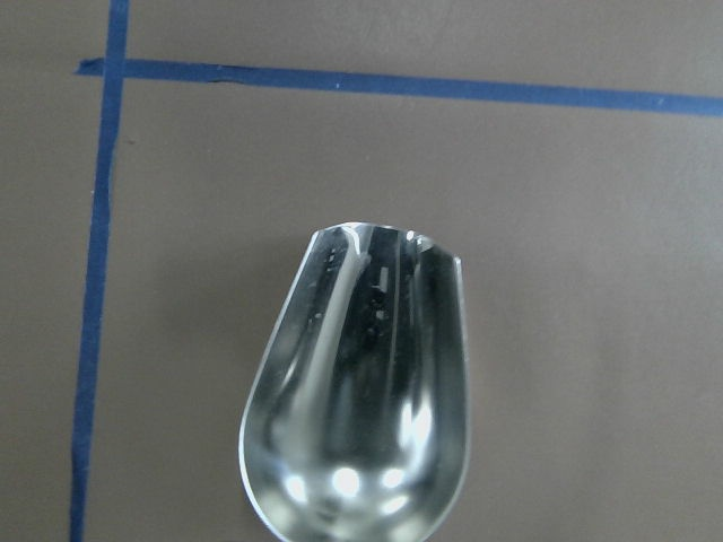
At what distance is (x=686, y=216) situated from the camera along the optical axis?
0.275 meters

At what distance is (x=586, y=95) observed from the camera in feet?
0.901

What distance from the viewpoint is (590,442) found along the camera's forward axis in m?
0.270

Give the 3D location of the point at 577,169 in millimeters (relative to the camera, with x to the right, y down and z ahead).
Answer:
(112, -52, 273)

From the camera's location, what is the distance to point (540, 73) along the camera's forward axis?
0.274 m

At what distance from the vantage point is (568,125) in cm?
27.4

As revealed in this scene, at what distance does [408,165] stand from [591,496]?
0.195 metres

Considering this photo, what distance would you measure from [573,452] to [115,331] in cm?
24.1

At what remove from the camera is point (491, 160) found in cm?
27.2

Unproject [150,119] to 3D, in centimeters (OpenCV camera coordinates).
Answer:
(-10.8, -7.6, 26.5)

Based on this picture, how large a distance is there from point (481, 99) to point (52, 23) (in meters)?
0.223

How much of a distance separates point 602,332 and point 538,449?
69mm

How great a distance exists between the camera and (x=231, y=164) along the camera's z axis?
266 millimetres

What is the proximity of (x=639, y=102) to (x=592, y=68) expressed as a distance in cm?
3.1

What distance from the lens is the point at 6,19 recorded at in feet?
0.865

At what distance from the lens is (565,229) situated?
0.894 ft

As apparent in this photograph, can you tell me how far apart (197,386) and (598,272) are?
0.214m

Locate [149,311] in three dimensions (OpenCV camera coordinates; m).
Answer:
(-0.107, 0.021, 0.263)
